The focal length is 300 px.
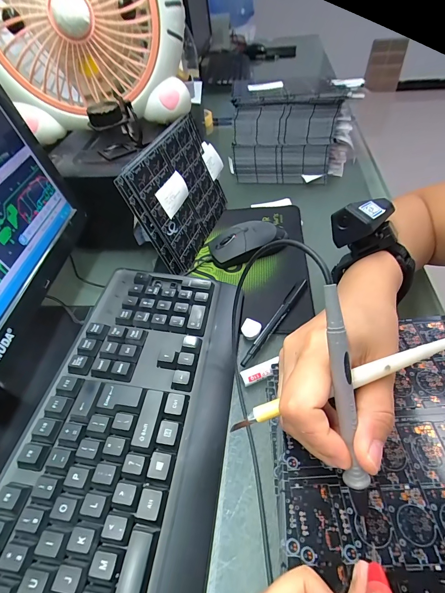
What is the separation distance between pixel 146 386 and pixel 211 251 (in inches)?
8.22

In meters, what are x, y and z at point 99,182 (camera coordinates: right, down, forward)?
(-0.157, -0.145, 0.381)

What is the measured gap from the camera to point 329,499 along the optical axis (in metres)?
0.19

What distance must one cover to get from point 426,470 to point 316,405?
0.340 ft

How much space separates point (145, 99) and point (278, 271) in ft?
0.99

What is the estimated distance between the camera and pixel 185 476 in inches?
9.28

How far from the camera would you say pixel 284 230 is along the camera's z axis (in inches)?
17.50

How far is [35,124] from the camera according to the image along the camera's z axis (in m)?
0.38

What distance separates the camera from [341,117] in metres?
0.52

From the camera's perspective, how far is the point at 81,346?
0.29 metres

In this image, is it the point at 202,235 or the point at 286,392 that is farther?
the point at 202,235

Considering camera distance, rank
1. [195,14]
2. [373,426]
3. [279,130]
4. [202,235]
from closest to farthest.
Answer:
[373,426]
[202,235]
[279,130]
[195,14]

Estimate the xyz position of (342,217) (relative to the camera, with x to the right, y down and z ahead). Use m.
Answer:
(0.100, -0.066, 0.251)

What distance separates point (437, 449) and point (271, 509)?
125 mm

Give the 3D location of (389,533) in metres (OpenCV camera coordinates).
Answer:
(0.095, 0.136, 0.172)

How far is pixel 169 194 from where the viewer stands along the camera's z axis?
0.39 m

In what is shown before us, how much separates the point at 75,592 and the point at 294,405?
180mm

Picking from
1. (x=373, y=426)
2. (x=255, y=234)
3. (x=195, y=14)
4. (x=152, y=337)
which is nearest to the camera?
(x=373, y=426)

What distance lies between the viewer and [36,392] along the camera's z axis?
1.015 feet

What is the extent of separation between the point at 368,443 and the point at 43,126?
48.8cm

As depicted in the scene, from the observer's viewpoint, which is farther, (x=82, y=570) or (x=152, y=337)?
(x=152, y=337)

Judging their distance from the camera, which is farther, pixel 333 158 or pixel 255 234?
pixel 333 158

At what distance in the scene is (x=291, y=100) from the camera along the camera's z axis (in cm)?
48.9
